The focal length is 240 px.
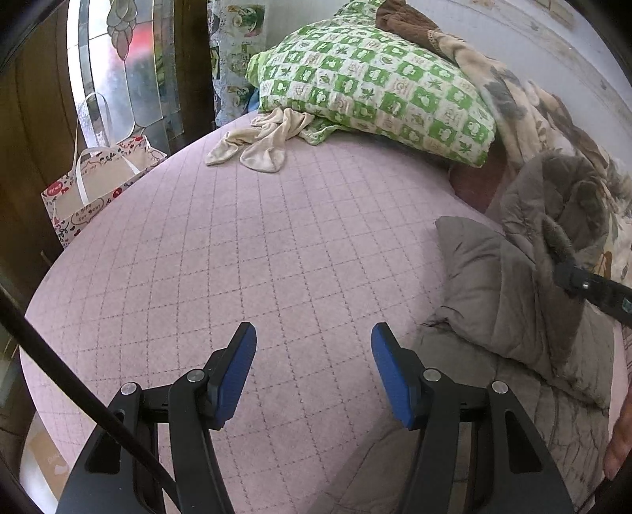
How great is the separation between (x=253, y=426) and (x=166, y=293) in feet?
0.536

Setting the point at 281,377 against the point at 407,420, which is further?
the point at 281,377

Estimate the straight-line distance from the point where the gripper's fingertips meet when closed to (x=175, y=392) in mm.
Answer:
82

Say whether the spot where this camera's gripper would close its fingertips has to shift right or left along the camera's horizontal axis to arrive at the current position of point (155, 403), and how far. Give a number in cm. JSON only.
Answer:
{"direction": "left", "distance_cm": 5.5}

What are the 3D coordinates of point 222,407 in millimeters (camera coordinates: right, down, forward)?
(-30, 47, 66)

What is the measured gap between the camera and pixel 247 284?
250 mm

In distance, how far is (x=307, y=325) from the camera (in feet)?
0.756

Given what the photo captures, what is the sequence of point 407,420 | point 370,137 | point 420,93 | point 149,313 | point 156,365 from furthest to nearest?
point 370,137 → point 420,93 → point 149,313 → point 156,365 → point 407,420

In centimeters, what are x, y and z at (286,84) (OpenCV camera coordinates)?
(-5.8, -37.3, 40.2)

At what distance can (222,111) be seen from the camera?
0.655 meters

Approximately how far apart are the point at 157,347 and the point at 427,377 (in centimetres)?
23.0

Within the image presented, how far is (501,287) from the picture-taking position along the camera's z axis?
0.708 feet

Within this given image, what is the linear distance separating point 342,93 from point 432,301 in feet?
1.256

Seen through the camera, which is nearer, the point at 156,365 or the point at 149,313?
the point at 156,365

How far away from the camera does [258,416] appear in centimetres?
17.1

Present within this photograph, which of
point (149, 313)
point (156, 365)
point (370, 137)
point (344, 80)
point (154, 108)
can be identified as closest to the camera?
point (156, 365)

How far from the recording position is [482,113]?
11.04 inches

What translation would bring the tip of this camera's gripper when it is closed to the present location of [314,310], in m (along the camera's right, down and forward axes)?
(0.000, 0.011, 0.111)

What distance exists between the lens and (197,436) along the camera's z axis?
0.048m

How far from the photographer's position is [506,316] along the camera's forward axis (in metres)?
0.195

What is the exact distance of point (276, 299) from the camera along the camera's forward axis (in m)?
0.244

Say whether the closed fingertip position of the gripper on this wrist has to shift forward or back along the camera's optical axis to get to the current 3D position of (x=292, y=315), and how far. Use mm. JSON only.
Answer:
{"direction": "forward", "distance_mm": 105}

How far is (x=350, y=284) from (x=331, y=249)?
52 millimetres

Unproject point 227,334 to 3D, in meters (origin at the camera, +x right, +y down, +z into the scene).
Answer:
(-0.082, 0.066, 0.213)

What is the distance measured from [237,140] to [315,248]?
28.8cm

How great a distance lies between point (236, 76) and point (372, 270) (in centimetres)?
73.0
